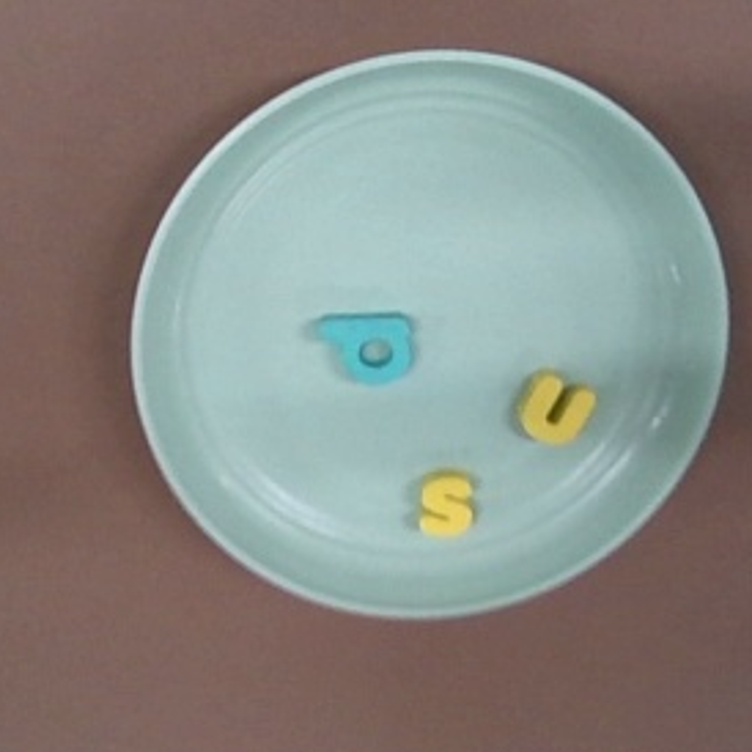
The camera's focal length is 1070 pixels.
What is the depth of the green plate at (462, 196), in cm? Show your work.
Physical size ≈ 19.8 cm
Edges: (133, 334), (725, 334)
Apparent size = 725 - 133 = 592 px
Depth = focal length × physical size / apparent size = 1070 × 19.8 / 592 = 35.8 cm
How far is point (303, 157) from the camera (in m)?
0.34
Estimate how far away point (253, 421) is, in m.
0.38
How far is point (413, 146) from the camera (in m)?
0.35
